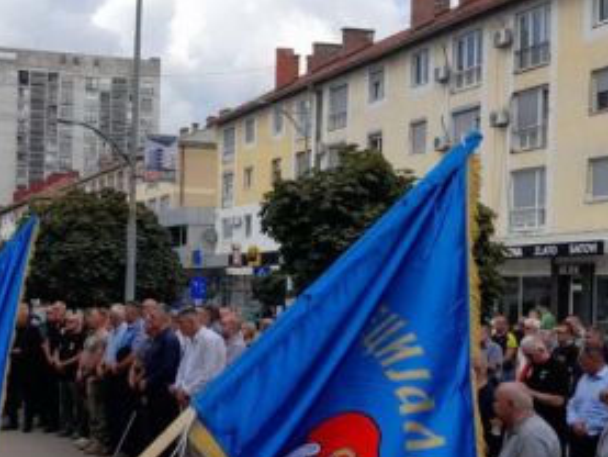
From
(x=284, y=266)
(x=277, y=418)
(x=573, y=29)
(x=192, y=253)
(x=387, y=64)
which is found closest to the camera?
(x=277, y=418)

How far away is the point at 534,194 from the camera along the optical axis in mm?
39520

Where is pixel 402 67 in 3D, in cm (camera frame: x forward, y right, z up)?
(4696, 368, 610)

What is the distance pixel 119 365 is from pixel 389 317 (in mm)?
11744

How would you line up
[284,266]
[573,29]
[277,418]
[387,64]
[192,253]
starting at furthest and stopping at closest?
[192,253], [387,64], [573,29], [284,266], [277,418]

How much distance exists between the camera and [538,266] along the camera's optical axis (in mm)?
39628

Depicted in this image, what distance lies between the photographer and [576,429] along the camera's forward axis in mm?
11307

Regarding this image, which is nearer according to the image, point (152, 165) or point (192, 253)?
point (152, 165)

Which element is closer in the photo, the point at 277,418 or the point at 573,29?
the point at 277,418

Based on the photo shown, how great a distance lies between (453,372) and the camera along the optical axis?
349 cm

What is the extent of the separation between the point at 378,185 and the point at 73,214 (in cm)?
2396

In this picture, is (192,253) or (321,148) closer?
(321,148)

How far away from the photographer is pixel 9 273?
680 cm

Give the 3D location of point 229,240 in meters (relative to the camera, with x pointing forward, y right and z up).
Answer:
(61.69, -3.84, -0.63)

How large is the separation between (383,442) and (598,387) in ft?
27.8

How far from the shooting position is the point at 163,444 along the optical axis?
9.84 ft

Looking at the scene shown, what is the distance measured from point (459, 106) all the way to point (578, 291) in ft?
28.3

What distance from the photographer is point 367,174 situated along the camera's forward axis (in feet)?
87.8

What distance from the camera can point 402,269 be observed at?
11.9ft

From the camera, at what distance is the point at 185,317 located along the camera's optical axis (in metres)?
13.9

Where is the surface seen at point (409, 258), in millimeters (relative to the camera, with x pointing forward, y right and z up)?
(3650, 310, -91)

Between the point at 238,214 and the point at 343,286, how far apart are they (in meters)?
57.2

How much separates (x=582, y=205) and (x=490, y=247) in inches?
310
